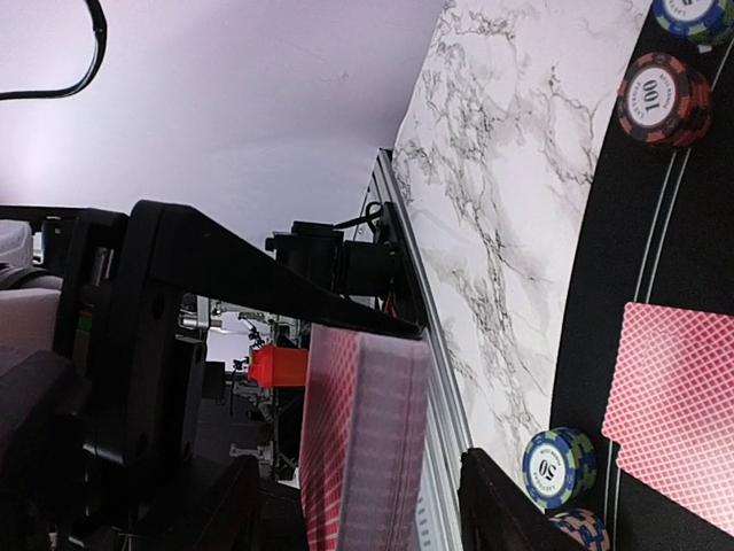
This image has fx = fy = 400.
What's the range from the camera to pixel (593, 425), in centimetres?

Approx. 15.7 cm.

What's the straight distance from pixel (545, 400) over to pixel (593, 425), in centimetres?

Approx. 4.2 cm.

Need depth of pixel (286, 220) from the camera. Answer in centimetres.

Approx. 72.4 cm.

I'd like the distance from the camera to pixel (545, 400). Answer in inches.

Approx. 7.8 in.

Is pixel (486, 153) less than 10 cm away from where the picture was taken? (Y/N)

N.

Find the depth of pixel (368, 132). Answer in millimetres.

Approx. 581 mm.

